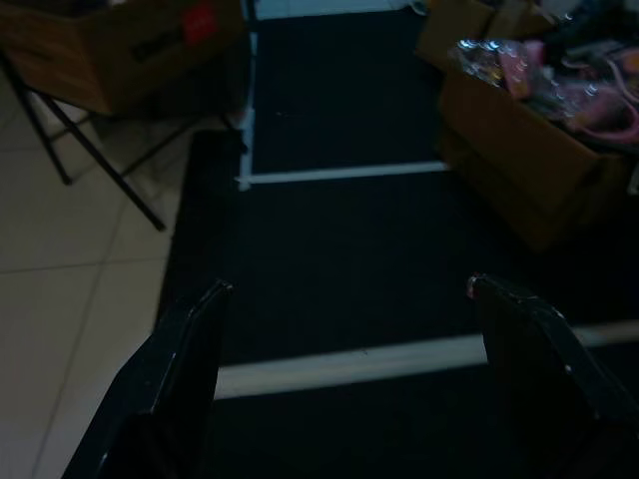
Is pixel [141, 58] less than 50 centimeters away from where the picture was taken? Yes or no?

No

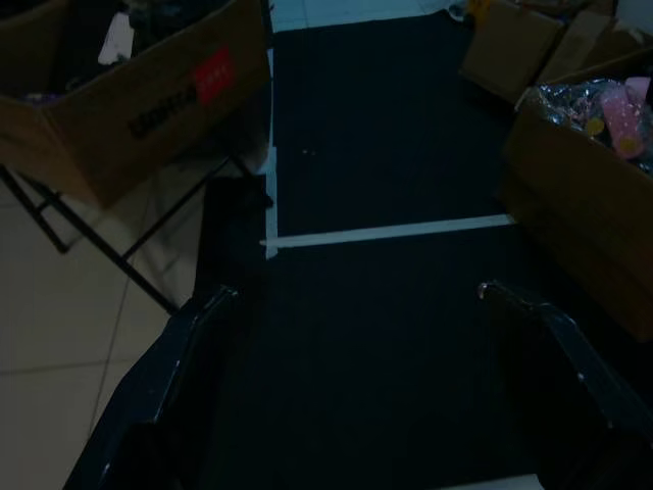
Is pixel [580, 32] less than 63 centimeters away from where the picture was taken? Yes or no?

No

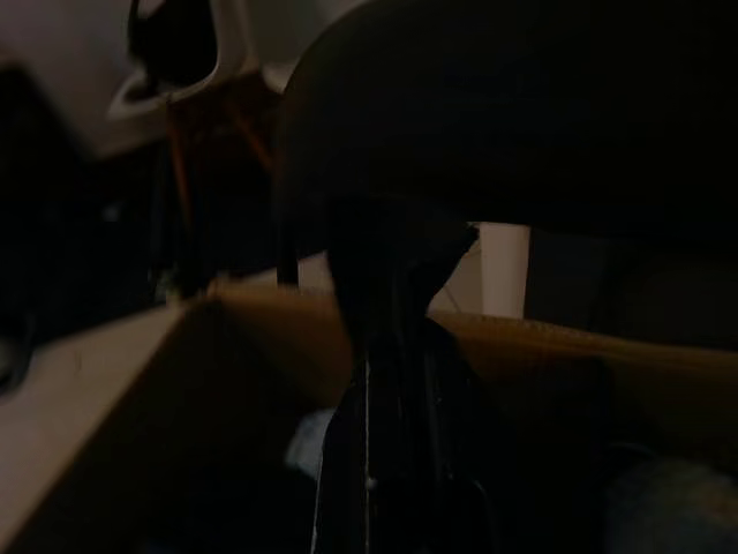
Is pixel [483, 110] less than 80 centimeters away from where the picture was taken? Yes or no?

Yes

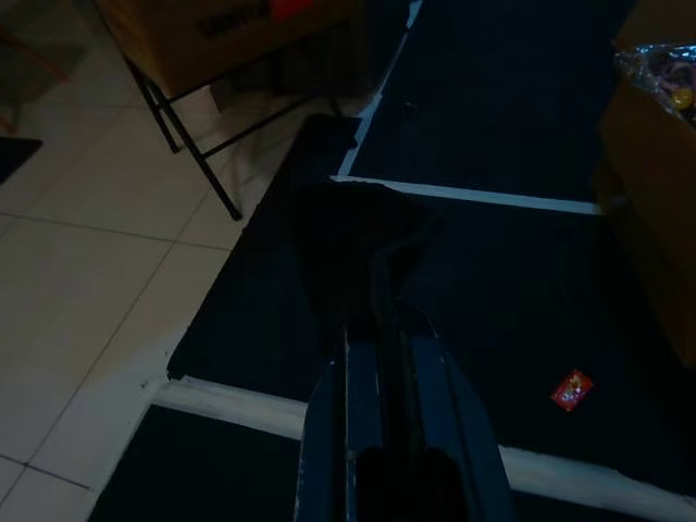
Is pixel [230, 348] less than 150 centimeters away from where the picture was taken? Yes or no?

Yes

